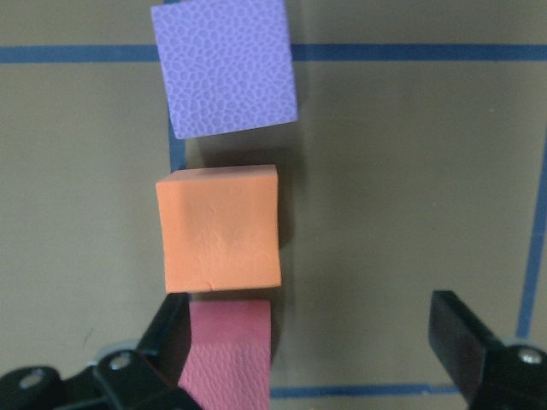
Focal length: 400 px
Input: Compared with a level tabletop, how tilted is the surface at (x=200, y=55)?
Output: 2 deg
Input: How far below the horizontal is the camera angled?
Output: 77 deg
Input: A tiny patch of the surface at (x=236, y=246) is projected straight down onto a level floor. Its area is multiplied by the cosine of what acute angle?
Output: 2 deg
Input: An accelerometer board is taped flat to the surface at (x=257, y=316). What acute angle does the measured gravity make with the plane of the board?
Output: 1 deg
